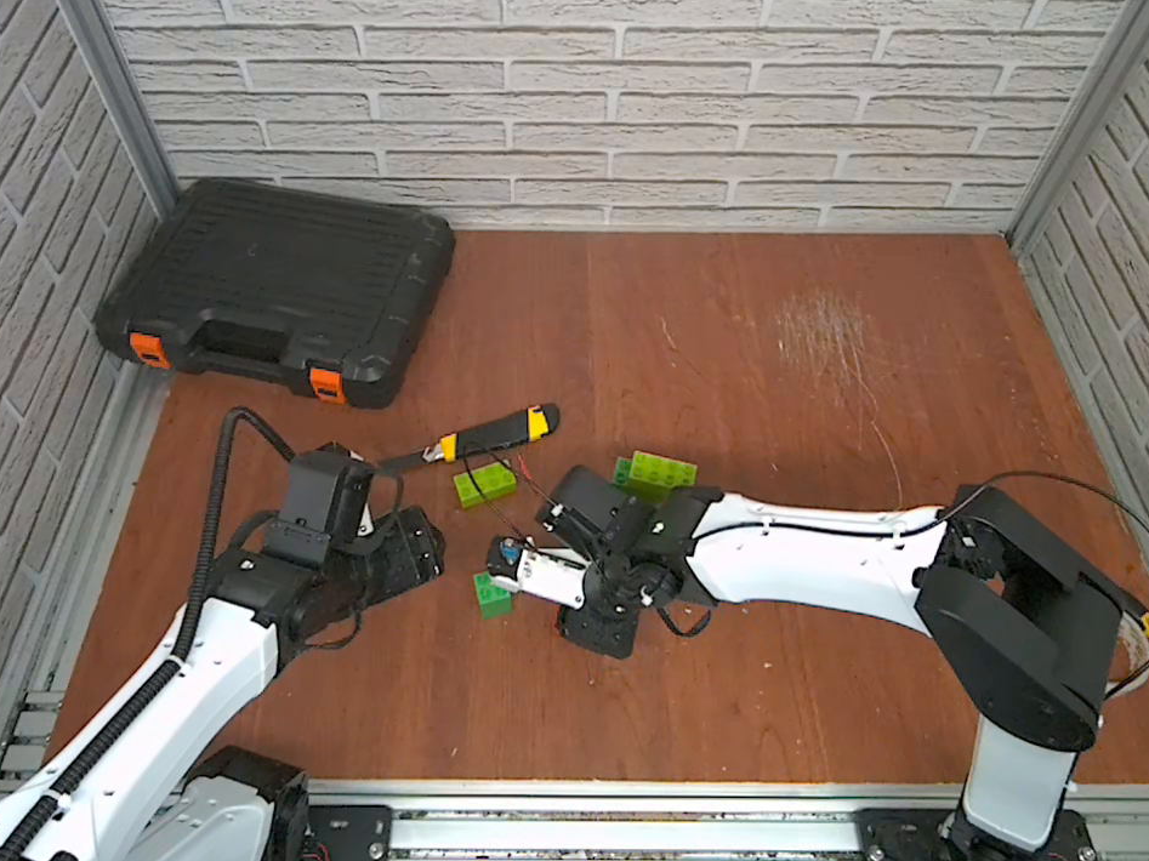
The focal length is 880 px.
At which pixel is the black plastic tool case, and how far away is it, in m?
(251, 279), 1.079 m
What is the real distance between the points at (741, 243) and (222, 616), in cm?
87.4
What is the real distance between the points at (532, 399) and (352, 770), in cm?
43.6
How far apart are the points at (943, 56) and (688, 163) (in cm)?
33.4
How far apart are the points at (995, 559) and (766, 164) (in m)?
0.748
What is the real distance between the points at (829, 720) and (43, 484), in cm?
84.7
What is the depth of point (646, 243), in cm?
122.5
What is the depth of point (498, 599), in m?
0.870
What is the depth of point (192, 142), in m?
1.165
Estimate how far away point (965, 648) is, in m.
0.468
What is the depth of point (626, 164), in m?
1.191
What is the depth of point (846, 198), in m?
1.234
